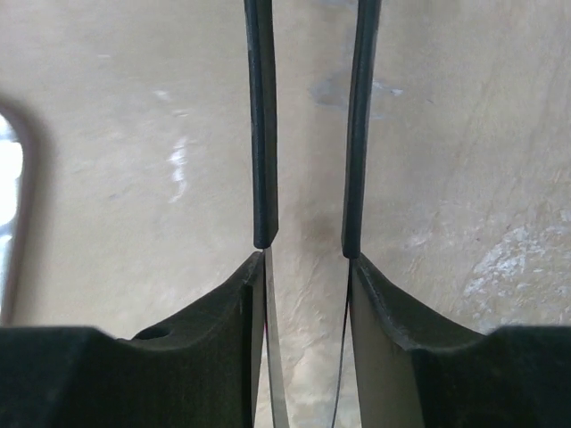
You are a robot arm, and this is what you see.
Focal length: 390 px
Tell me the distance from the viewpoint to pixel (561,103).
15.2 cm
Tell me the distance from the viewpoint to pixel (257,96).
13.8 cm
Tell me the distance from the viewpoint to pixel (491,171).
16.2 cm
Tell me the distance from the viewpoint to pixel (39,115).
17.9 cm
